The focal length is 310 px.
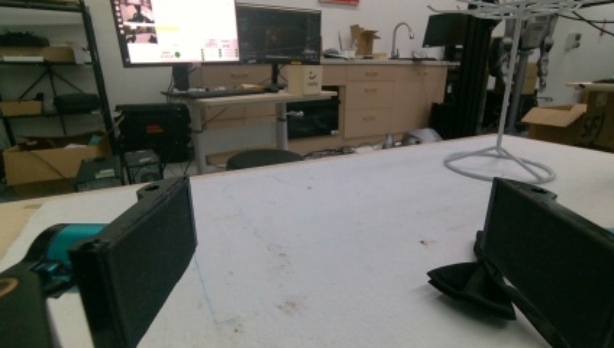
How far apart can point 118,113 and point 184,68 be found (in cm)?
118.6

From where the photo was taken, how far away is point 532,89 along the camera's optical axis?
10.484ft

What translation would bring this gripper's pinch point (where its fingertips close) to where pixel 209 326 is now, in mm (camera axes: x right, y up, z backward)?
(-64, -78, -59)

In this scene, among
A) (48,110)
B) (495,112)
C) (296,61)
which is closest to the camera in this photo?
(296,61)

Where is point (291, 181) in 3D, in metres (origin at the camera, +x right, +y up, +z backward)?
(-0.018, -0.012, -0.391)

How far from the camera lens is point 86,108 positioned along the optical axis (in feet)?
7.742

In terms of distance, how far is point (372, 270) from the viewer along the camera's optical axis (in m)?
0.220

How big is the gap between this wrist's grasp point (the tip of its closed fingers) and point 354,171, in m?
0.320

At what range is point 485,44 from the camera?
170.3 cm

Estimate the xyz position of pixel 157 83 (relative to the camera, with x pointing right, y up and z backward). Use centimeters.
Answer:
(-126.5, 75.5, -265.3)

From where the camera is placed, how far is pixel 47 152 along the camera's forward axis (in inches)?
75.41

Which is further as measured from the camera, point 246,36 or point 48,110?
point 48,110

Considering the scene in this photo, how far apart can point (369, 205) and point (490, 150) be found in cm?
30.3

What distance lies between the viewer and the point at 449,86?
3.314 meters

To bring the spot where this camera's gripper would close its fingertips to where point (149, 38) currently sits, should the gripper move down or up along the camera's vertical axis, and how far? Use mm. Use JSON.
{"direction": "up", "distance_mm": 620}

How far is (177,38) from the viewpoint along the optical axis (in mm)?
1508

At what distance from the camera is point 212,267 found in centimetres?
22.2

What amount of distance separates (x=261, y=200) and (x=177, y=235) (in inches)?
9.79

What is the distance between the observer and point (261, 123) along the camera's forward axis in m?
2.038

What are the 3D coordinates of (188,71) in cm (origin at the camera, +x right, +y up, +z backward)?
(-62.2, 53.4, -166.1)

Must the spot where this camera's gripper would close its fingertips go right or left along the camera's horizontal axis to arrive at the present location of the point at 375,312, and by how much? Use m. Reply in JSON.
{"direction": "right", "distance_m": 0.030}

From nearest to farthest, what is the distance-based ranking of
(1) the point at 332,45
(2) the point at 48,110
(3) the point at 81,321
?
(3) the point at 81,321 < (2) the point at 48,110 < (1) the point at 332,45

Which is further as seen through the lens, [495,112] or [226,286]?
[495,112]

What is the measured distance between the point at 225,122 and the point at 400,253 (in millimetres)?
2213

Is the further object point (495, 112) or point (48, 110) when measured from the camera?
point (495, 112)

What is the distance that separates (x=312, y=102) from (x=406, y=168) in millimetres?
2357

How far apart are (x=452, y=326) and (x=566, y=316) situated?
0.409 feet
